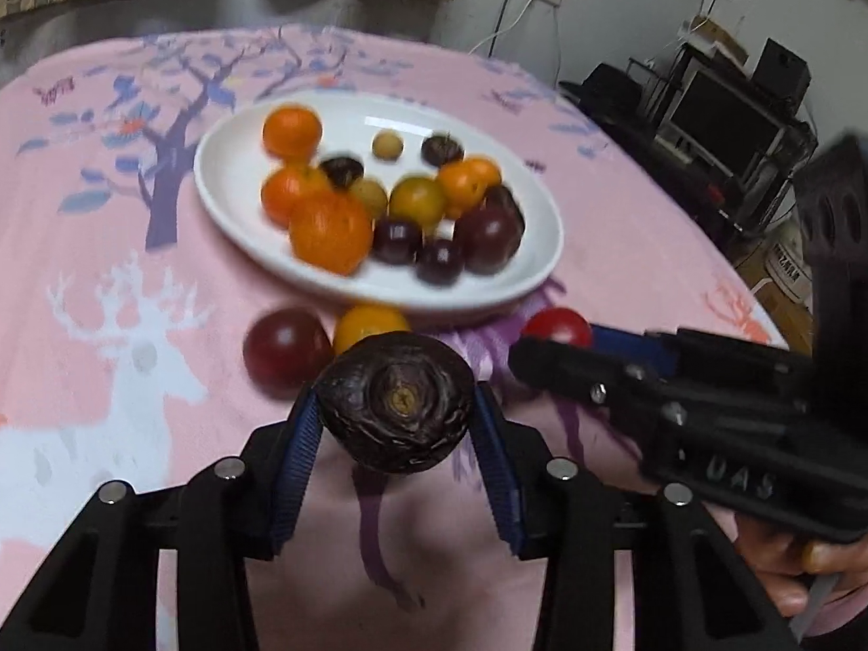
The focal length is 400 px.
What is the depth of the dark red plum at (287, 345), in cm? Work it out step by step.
Physical size ≈ 3.8 cm
Edges: (251, 380), (318, 318)
Size in the image = √((318 − 251)² + (380 − 318)²) = 91 px
Depth = focal length × physical size / size in the image = 400 × 3.8 / 91 = 16.7 cm
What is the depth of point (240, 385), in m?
0.170
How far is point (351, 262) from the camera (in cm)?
20.1
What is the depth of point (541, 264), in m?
0.232
